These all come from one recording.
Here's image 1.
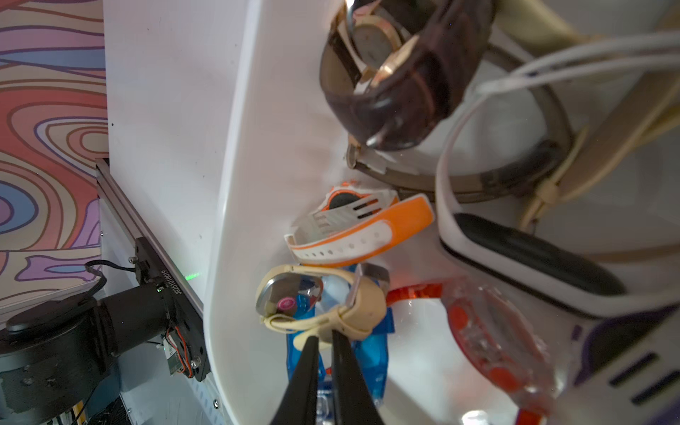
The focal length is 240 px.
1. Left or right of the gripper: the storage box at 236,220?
left
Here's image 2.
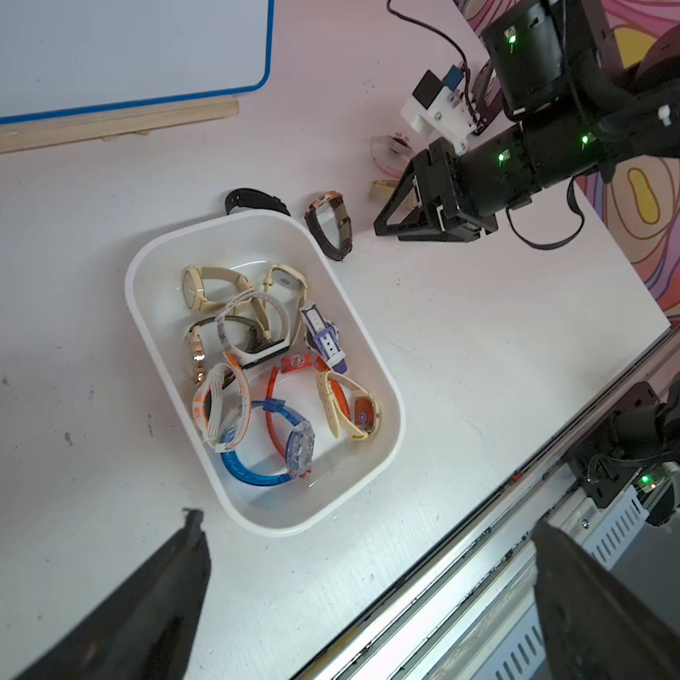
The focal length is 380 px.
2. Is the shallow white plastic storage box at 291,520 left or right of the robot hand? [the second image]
left
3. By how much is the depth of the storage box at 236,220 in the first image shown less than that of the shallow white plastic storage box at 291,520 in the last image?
16.7 cm
